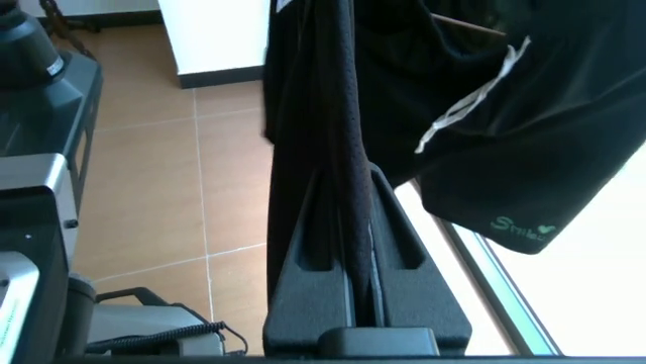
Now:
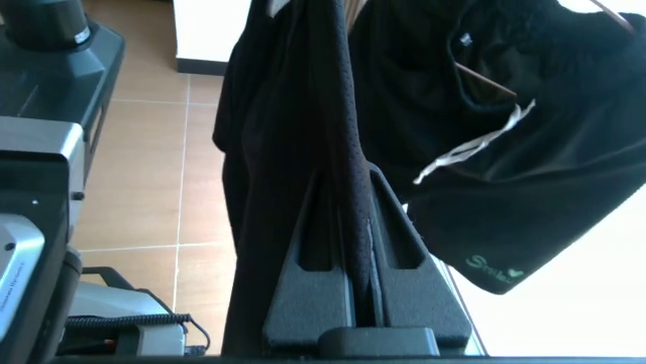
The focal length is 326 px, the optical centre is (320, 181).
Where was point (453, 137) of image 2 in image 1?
[447, 96]
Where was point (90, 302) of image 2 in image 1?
[129, 323]
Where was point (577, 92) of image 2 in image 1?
[576, 16]
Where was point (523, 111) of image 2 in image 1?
[518, 52]
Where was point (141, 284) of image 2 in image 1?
[176, 299]
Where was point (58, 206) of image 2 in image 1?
[50, 237]
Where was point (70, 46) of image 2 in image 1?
[45, 79]
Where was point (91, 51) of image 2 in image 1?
[66, 80]
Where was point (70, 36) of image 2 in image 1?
[43, 70]
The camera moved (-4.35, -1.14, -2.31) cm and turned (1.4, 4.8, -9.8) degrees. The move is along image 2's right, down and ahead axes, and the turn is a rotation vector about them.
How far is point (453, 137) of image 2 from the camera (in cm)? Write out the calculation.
Same point in image 1: (447, 96)
Lens distortion: small
With the camera's turn undone = (447, 96) rotated by (-1.4, -4.8, 9.8) degrees = (427, 127)
Shift in x = 427 − 453 = -26 px
Pixels from centre = 427 − 320 = 107 px
Depth = (focal length × move right − pixels from centre × move ahead) ÷ shift = (326 × (-4.35) − 107 × (-2.31)) ÷ (-26) = (-1418.1 − (-247.17)) ÷ (-26) = -1170.93 ÷ (-26) = 45.0 cm
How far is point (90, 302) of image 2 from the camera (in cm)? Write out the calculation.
Same point in image 1: (129, 323)
Lens distortion: small
With the camera's turn undone = (129, 323) rotated by (-1.4, -4.8, 9.8) degrees = (64, 302)
Shift in x = 64 − 90 = -26 px
Pixels from centre = 64 − 320 = -256 px
Depth = (focal length × move right − pixels from centre × move ahead) ÷ shift = (326 × (-4.35) − (-256) × (-2.31)) ÷ (-26) = (-1418.1 − 591.36) ÷ (-26) = -2009.46 ÷ (-26) = 77.3 cm
